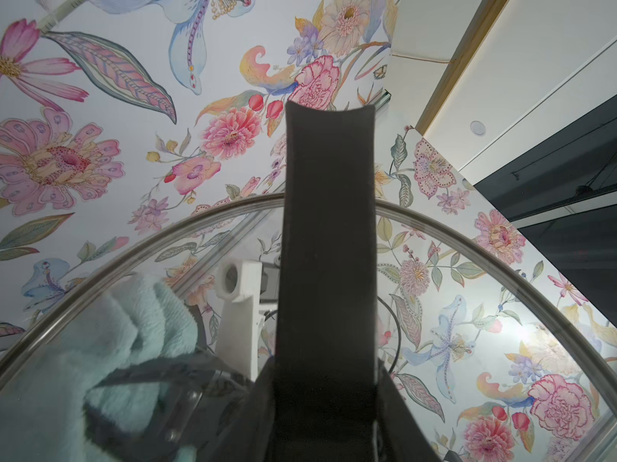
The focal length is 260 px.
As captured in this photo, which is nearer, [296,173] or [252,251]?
[296,173]

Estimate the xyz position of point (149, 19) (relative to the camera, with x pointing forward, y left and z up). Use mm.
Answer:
(284, 168, 211)

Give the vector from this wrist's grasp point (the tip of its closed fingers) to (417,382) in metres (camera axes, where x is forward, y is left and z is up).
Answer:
(0.620, -0.302, -0.350)

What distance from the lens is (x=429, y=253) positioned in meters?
0.759

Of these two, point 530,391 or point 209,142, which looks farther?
point 530,391

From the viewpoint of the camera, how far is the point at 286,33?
41.5 centimetres

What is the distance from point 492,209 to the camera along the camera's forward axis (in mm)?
750

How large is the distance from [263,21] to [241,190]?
37.5 cm

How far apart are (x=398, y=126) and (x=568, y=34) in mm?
1297

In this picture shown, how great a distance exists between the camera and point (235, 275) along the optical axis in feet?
0.692

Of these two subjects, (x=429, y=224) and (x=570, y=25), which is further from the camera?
(x=570, y=25)

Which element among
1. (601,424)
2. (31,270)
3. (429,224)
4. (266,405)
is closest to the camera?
(266,405)

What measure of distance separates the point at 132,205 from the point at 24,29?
0.894ft

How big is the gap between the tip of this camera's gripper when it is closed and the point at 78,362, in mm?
134

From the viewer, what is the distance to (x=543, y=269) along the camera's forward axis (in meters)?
0.708

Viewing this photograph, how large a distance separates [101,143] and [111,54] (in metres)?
0.113

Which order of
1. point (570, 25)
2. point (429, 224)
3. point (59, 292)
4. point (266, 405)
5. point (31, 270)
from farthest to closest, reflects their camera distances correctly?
point (570, 25)
point (59, 292)
point (31, 270)
point (429, 224)
point (266, 405)

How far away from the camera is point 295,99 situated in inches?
21.87

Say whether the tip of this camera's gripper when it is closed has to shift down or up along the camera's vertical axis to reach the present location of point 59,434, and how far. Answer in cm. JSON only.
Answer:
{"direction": "down", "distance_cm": 4.2}

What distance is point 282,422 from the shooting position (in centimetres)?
7.6

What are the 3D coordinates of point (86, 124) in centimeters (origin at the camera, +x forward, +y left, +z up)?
(32.4, 26.0, 11.8)

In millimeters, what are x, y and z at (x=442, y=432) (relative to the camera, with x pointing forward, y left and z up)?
(693, -368, -514)

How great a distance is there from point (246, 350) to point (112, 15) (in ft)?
1.058

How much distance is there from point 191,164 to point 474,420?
91.6 cm

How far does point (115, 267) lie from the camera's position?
0.172 metres

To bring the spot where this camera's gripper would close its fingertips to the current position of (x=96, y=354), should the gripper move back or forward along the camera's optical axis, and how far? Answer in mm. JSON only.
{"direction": "forward", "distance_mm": 51}

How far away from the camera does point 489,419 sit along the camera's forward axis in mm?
680
